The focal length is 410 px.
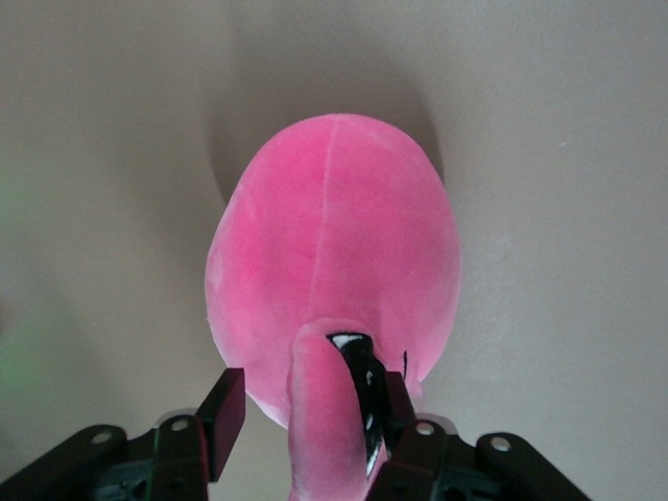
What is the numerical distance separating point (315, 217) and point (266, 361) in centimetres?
6.4

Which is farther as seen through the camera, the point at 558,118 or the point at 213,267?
the point at 558,118

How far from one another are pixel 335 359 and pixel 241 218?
0.09 m

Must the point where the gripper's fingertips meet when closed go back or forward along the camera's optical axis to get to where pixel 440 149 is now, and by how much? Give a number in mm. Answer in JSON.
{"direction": "forward", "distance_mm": 78}

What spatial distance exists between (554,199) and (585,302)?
83 millimetres

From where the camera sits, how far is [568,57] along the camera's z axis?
206mm

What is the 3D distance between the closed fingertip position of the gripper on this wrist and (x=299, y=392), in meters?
0.05

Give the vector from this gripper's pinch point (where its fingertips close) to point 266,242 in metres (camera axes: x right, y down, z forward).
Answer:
(-0.019, -0.067, 0.006)

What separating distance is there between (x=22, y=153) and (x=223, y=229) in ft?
0.70

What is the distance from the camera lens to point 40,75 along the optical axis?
26.6 cm

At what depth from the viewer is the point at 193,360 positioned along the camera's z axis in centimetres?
38.5

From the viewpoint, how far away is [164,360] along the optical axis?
1.293 ft

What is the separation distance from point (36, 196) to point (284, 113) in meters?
0.22

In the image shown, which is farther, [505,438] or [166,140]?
[166,140]

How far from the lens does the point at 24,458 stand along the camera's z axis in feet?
1.84

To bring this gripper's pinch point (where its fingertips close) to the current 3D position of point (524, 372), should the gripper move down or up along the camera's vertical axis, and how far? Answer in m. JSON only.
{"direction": "down", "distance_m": 0.030}

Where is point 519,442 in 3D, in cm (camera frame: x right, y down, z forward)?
(4.9, 5.0, 10.7)

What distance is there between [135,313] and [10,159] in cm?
15.5

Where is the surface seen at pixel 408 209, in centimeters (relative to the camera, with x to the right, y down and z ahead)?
(3.0, -1.9, 16.9)

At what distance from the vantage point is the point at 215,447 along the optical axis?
0.13 m

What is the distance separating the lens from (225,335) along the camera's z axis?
185 millimetres

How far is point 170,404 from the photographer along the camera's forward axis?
0.43 m

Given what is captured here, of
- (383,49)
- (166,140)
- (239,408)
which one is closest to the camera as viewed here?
(239,408)

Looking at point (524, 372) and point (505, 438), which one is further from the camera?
point (524, 372)

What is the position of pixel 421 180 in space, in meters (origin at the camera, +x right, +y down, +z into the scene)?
(0.037, -0.033, 0.180)

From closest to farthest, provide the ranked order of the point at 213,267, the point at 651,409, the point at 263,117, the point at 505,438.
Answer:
the point at 505,438
the point at 213,267
the point at 263,117
the point at 651,409

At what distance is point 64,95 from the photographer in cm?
27.0
